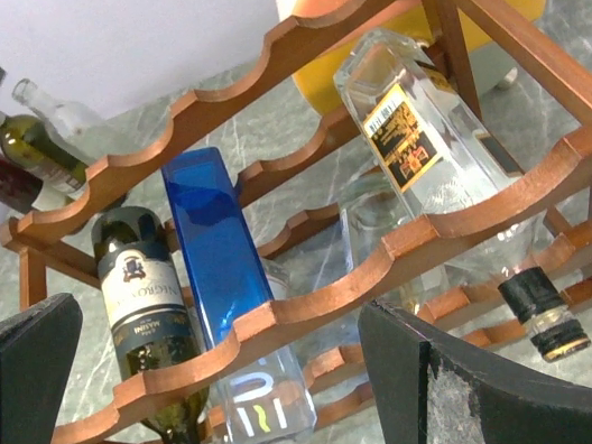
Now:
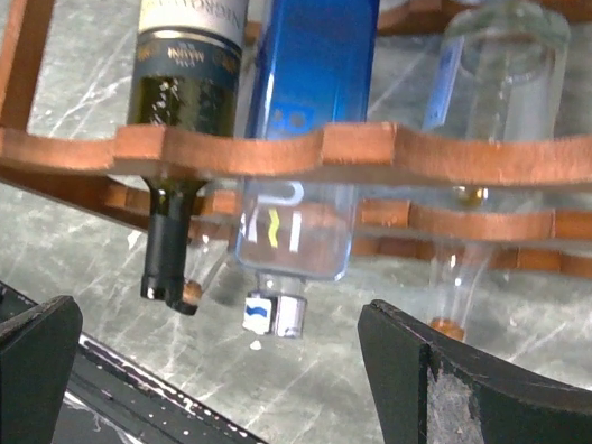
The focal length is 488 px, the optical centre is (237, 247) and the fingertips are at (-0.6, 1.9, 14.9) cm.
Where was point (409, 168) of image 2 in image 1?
[293, 320]
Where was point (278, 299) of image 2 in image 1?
out of view
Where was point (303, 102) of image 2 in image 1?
[227, 317]
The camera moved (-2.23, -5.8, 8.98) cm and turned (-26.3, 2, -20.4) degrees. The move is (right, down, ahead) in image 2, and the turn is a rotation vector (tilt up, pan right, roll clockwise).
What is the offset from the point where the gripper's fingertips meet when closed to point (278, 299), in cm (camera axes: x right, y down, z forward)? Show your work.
Match in image 1: out of view, so can't triangulate
Depth by eye ≈ 26.0 cm
Right of the camera = (x − centre x) × depth ÷ focal length = (278 − 237) × 26.0 ÷ 488 = 2.2 cm
Down from the camera = (y − centre y) × depth ÷ focal length = (299 − 247) × 26.0 ÷ 488 = 2.8 cm
Offset = (right, down, depth) − fingertips = (2.2, 2.8, 26.0) − (-0.6, 1.9, 14.9) = (2.8, 0.9, 11.1) cm
If I closed now, would that point be between the fingertips? no
